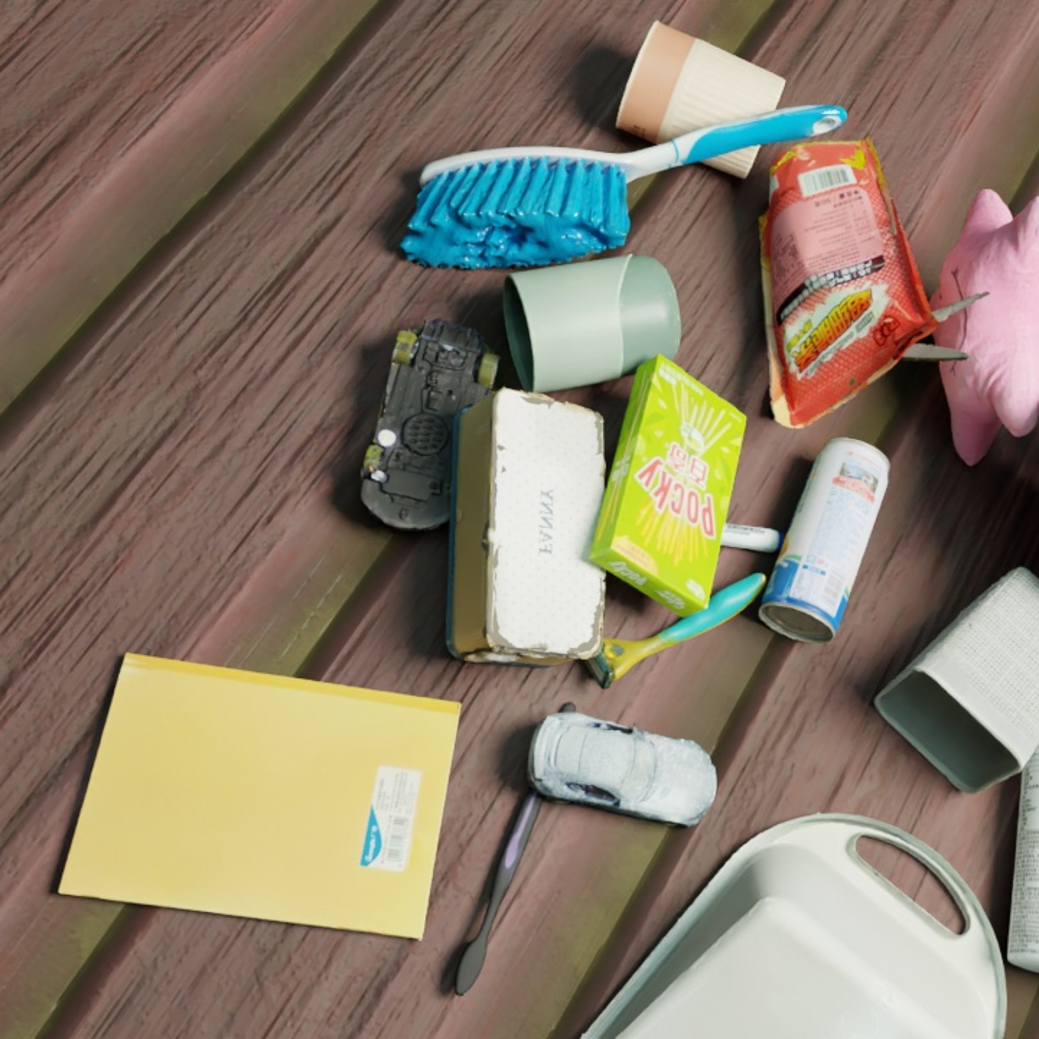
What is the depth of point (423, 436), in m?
0.856
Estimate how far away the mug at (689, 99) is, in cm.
100.2
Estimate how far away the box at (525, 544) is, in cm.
83.7
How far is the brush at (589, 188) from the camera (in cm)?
93.2
